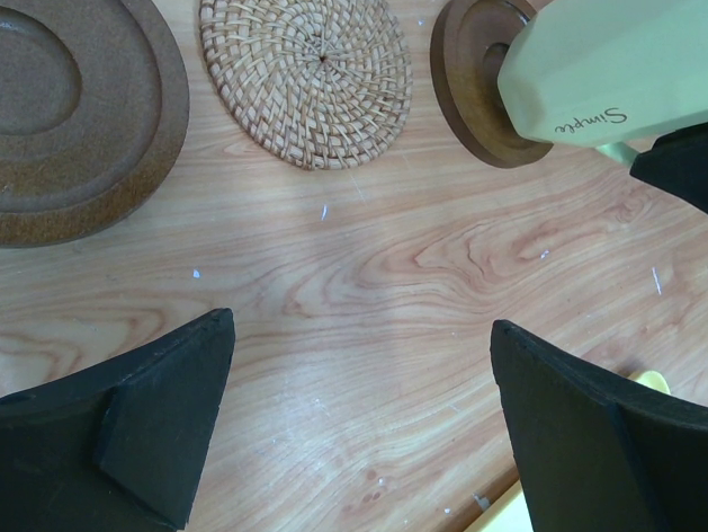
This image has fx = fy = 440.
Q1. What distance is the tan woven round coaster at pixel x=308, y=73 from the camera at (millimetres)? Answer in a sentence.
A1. The tan woven round coaster at pixel x=308, y=73 has a depth from the camera of 199 mm.

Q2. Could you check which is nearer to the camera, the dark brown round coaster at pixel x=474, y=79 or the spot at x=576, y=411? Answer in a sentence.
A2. Of the dark brown round coaster at pixel x=474, y=79 and the spot at x=576, y=411, the camera is closer to the spot at x=576, y=411.

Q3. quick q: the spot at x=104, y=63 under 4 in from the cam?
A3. Nope.

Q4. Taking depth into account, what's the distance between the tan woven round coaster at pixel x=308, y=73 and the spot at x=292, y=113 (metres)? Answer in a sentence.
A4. The Euclidean distance from the tan woven round coaster at pixel x=308, y=73 to the spot at x=292, y=113 measures 0.022 m.

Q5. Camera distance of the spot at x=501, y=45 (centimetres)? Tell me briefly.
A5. The depth of the spot at x=501, y=45 is 26.7 cm.

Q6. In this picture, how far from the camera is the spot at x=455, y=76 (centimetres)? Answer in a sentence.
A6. In camera coordinates, the spot at x=455, y=76 has a depth of 24.2 cm.

